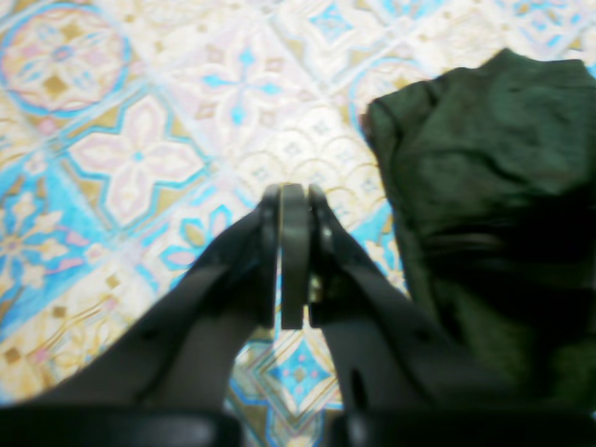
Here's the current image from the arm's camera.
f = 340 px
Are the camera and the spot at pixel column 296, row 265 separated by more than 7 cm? Yes.
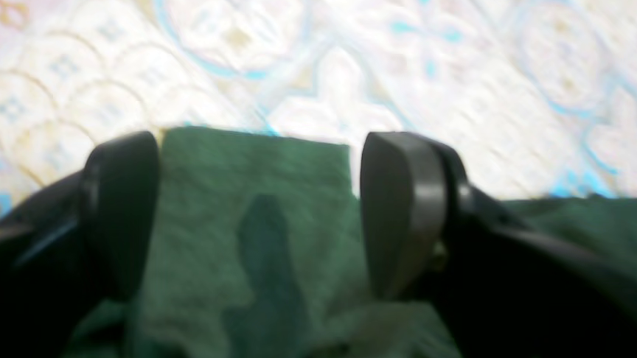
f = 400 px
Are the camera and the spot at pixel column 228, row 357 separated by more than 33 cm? No.
